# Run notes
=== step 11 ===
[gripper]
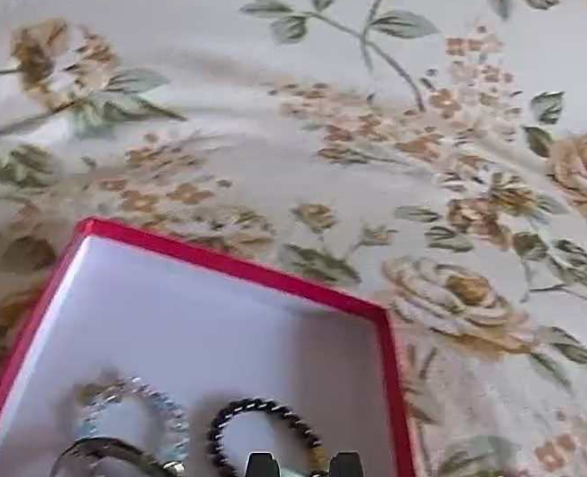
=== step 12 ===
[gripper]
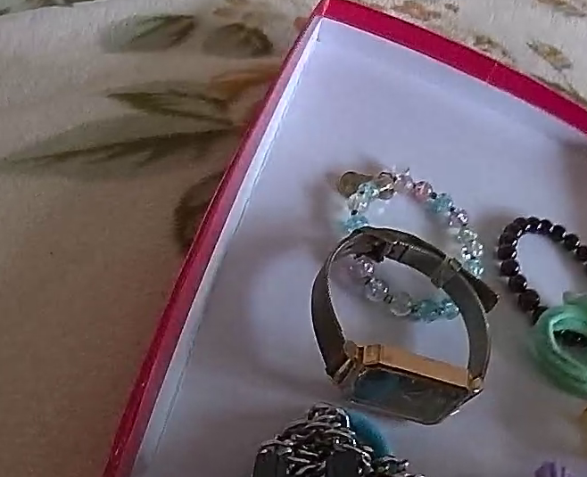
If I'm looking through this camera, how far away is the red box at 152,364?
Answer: 11.5 cm
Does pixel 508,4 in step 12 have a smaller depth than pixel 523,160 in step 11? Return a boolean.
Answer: true
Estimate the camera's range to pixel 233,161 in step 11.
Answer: 48.6 cm
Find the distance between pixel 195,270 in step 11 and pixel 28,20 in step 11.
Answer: 27.8 cm
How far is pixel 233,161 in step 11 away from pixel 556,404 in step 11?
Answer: 33.9 cm
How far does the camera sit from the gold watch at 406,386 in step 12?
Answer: 14.1 cm
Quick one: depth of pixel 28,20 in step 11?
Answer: 41.3 cm
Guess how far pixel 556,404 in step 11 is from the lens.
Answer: 38.0 cm
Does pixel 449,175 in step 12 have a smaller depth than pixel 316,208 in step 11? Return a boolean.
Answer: true
